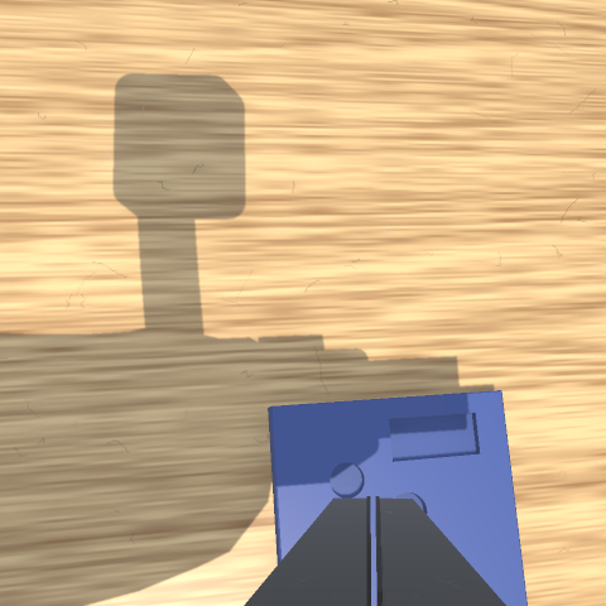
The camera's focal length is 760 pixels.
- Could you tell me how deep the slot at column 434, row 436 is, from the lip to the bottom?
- Roughly 0.3 cm.
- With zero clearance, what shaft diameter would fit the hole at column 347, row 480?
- Roughly 1.1 cm.
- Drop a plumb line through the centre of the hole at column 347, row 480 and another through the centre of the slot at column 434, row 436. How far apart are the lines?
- Roughly 3.1 cm.
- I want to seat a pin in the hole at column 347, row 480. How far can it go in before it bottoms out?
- Roughly 0.3 cm.
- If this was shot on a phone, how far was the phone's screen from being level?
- Roughly 15°.
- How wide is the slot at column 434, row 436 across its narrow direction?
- Roughly 1.3 cm.
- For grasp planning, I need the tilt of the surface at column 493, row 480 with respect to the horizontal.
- Roughly 0°.
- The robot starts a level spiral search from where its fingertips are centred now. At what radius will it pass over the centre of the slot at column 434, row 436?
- Roughly 4.5 cm.
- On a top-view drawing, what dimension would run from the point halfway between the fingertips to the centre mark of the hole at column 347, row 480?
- Roughly 1.5 cm.
